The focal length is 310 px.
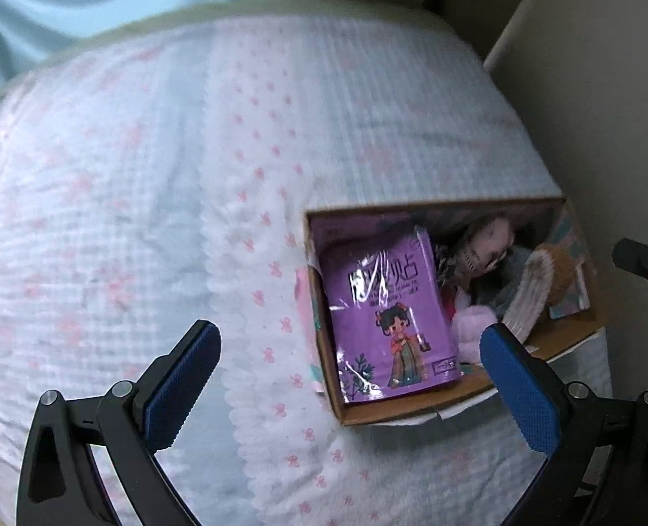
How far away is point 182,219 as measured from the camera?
1.172 feet

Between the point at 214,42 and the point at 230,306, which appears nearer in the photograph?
the point at 230,306

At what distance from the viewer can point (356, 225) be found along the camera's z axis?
28.3cm

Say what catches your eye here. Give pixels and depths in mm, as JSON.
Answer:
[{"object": "purple packet", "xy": [392, 310], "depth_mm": 281}, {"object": "cardboard box", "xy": [401, 413], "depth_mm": 230}]

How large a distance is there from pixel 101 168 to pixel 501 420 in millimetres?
682

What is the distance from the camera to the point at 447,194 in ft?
1.311

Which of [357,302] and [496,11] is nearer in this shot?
[357,302]

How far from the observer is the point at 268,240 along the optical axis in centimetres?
35.9

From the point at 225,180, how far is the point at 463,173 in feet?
1.114

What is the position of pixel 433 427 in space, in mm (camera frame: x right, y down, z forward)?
(129, 206, 322)

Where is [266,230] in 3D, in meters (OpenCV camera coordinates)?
(-0.069, -0.038, 0.362)

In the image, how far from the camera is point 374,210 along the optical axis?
27.1 centimetres

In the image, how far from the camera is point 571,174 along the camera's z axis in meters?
0.467

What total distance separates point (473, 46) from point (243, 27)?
0.575 meters

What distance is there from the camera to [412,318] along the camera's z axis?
0.894ft

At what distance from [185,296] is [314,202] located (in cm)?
19.5

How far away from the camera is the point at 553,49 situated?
387 millimetres

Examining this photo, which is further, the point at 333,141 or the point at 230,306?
the point at 333,141
